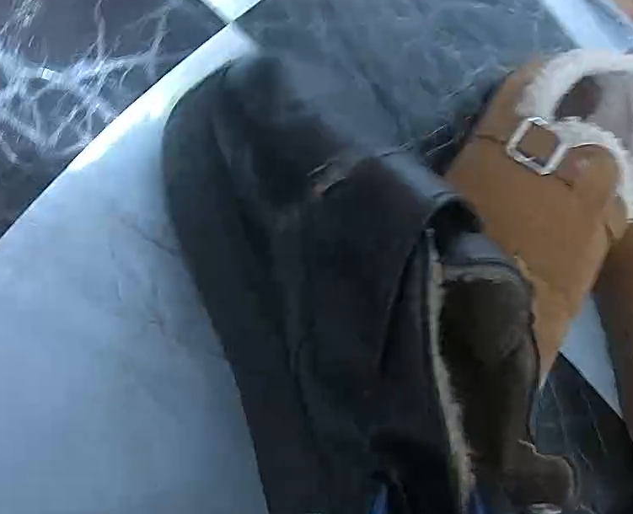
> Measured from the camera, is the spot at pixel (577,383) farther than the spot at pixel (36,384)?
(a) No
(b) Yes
b
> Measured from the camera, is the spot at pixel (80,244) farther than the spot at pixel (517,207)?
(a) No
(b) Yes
a
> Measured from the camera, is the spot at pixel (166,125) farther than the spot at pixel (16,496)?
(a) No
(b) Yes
b
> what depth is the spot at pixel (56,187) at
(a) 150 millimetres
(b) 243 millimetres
b
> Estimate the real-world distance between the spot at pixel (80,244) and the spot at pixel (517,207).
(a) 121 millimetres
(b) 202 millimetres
b
